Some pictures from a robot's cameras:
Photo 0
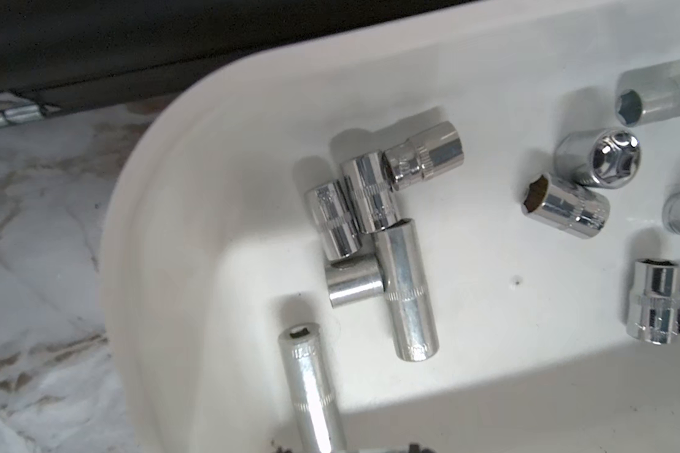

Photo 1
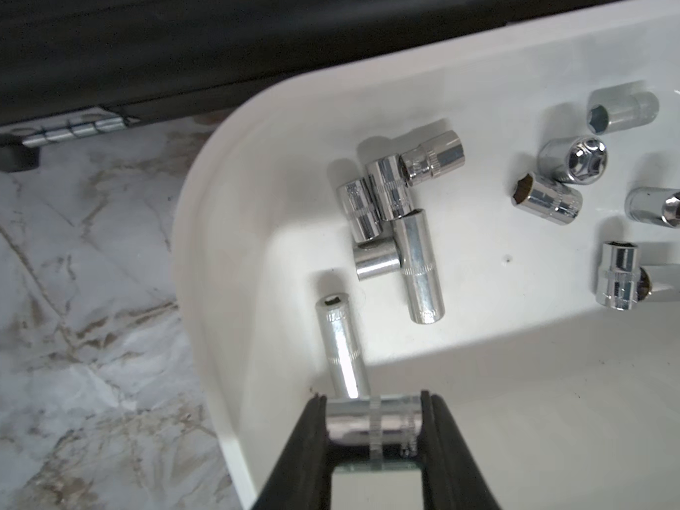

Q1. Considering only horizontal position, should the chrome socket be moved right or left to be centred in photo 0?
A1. Left

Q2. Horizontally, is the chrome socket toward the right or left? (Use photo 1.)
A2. Right

